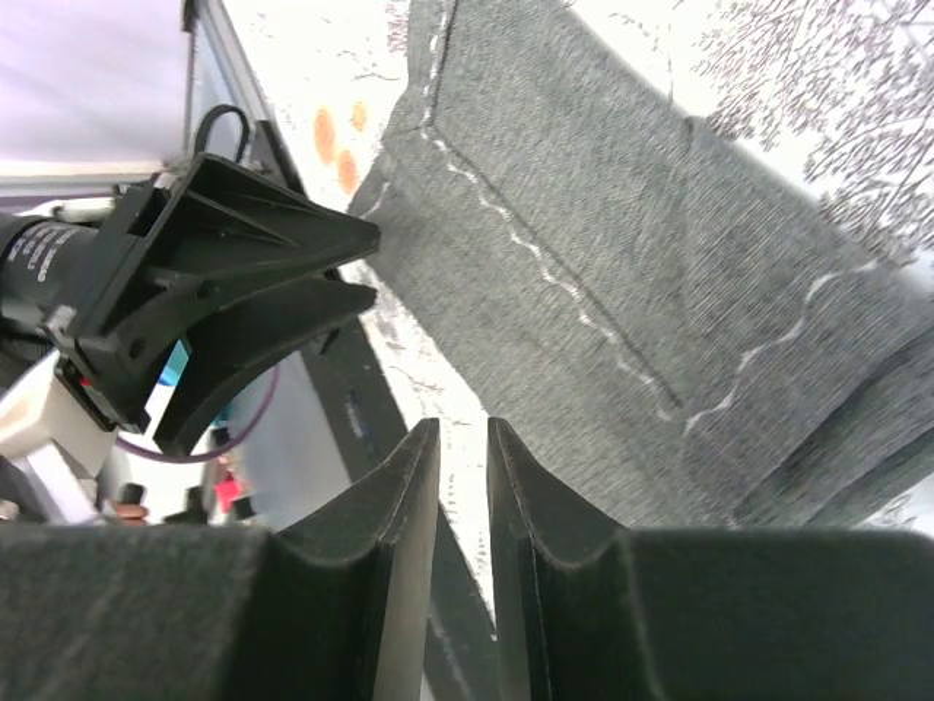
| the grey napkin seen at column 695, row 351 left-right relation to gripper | right |
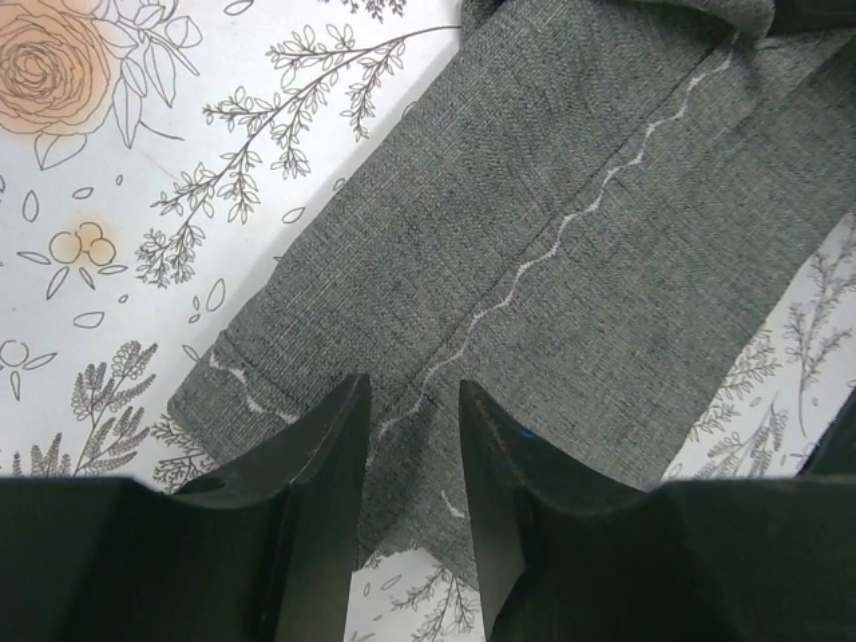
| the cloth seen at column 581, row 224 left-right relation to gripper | right |
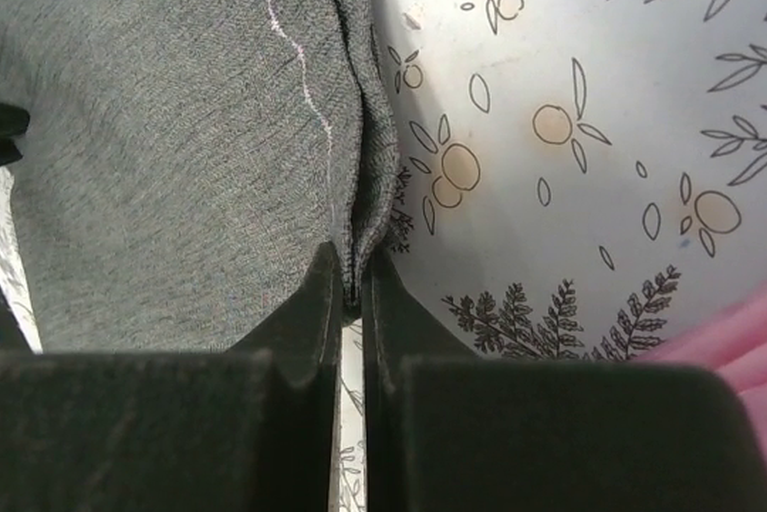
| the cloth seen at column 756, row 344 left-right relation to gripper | right |
